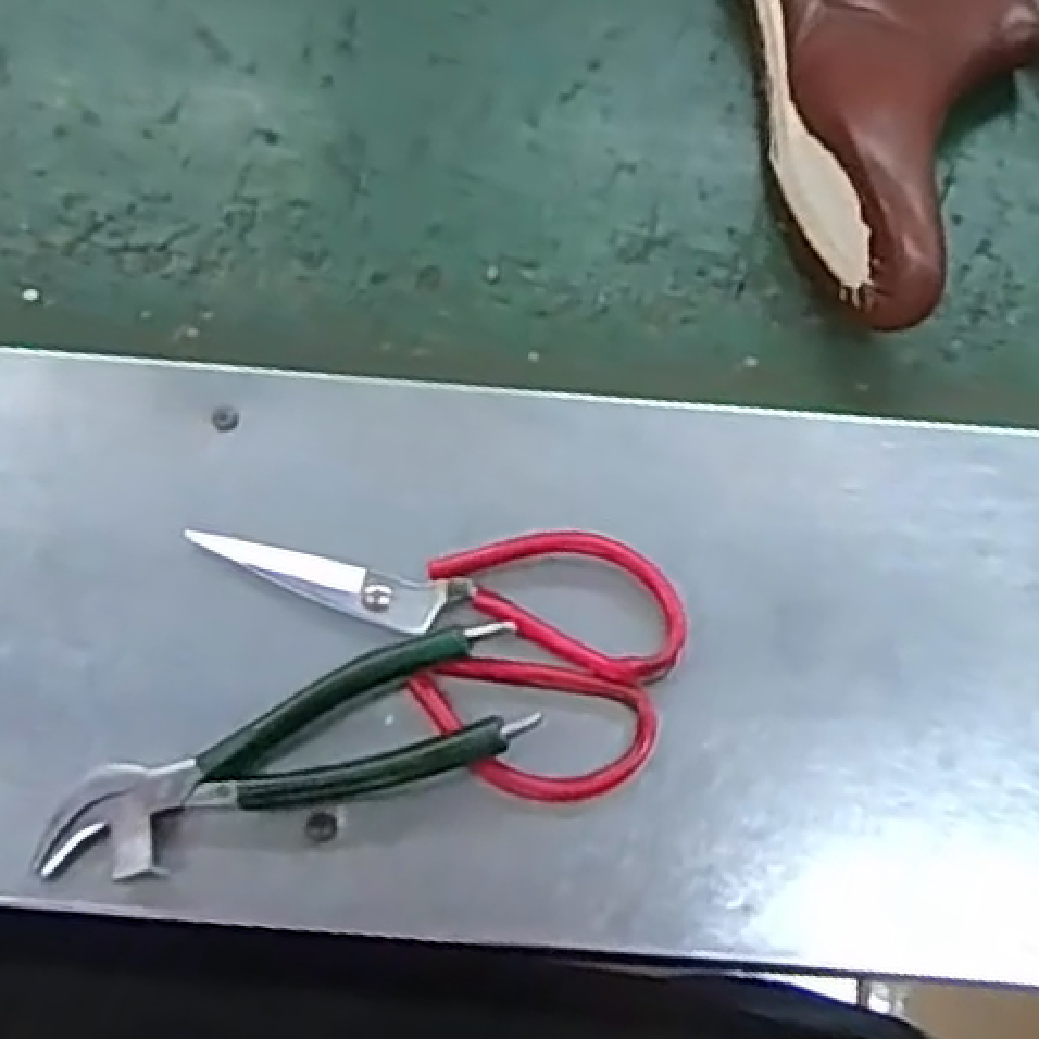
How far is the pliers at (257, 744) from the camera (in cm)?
49.7
